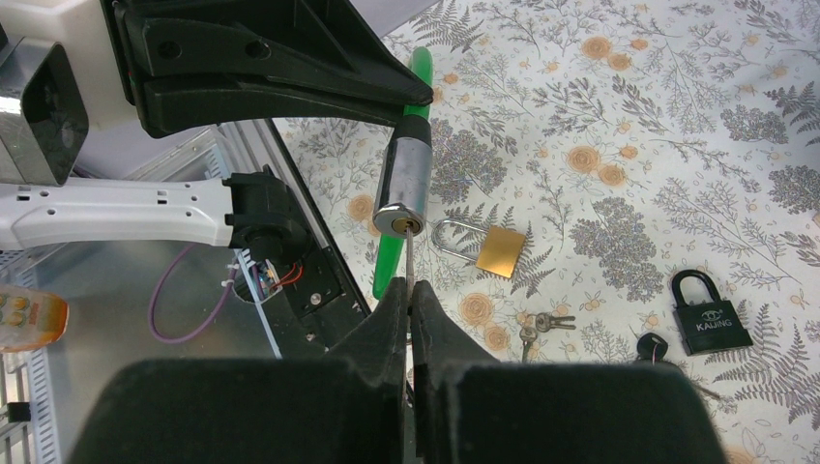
1. Which is smaller in real life, the black padlock at (x=713, y=333) or the cylinder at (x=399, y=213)?
the cylinder
2. From the viewpoint of the camera, is the key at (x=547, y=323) to the right or left of the cylinder?
right
3. Direction check: does moving the black padlock at (x=713, y=333) to the key mean going left or right in the image?
left
4. In the picture, would the brass padlock at (x=502, y=246) be moved right or left to get to the black padlock at (x=713, y=333)?
right
5. is the black padlock at (x=713, y=333) farther from the camera than the cylinder or closer? one word please
farther
